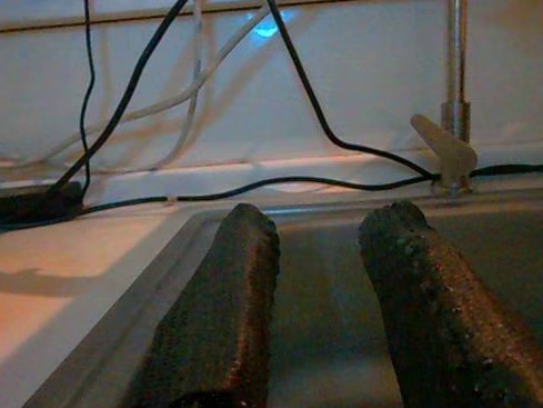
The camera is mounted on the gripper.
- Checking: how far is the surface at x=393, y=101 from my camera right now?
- 0.462 m
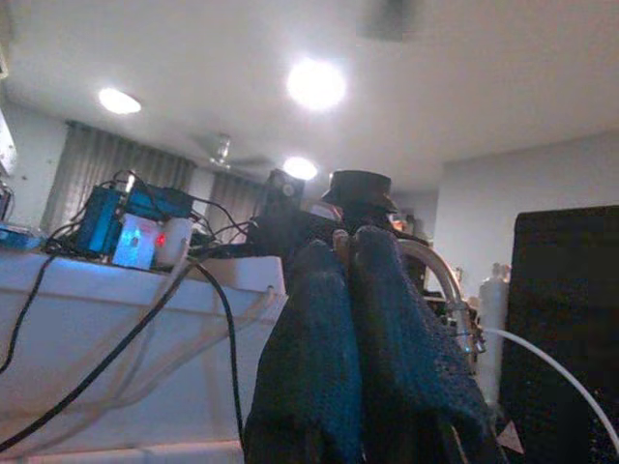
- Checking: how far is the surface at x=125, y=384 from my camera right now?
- 0.423 m
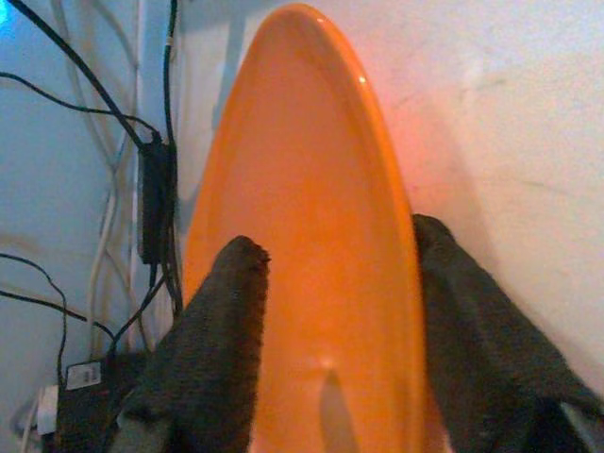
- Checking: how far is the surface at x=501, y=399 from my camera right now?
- 0.061 m
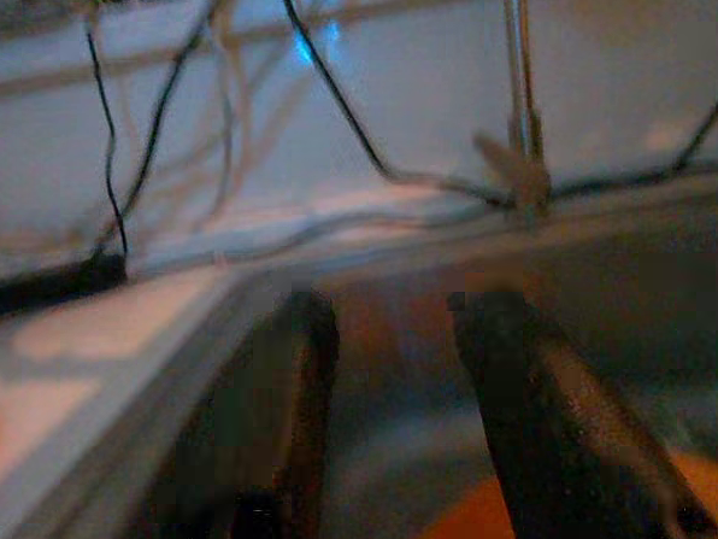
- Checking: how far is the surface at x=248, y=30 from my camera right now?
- 0.411 m
